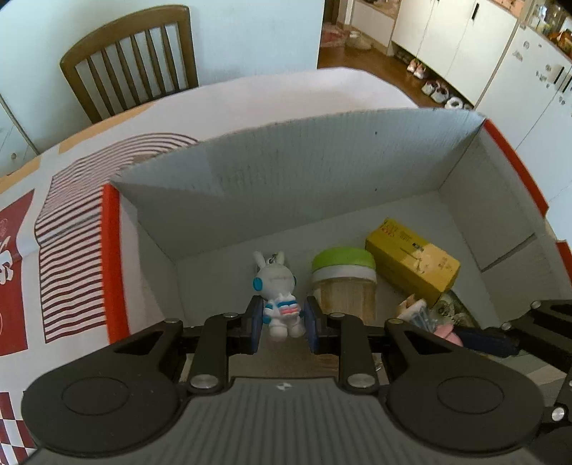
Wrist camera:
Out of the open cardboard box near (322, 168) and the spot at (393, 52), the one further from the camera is the spot at (393, 52).
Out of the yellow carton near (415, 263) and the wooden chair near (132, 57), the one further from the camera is the wooden chair.
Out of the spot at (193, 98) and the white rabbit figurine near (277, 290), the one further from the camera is the spot at (193, 98).
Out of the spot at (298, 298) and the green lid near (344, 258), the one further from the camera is the spot at (298, 298).
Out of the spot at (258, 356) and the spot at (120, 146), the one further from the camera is the spot at (120, 146).
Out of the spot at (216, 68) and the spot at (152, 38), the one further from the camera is the spot at (216, 68).
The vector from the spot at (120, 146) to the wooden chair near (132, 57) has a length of 736 mm.
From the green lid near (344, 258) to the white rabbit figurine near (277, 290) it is 49 mm.
